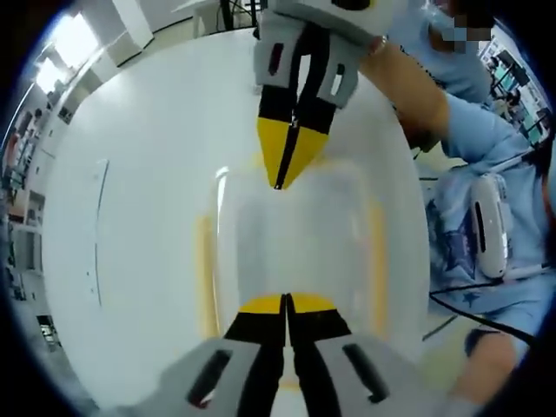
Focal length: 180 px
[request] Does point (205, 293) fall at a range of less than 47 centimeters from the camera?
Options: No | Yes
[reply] Yes
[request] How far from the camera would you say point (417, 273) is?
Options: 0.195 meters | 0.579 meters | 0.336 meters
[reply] 0.195 meters
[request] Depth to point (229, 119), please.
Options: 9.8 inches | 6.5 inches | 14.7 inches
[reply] 9.8 inches
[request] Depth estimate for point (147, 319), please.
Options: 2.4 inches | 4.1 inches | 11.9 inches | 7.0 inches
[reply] 7.0 inches
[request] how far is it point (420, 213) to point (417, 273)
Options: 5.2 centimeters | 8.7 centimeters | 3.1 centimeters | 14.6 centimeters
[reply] 8.7 centimeters
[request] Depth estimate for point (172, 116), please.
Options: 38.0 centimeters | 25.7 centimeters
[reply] 25.7 centimeters
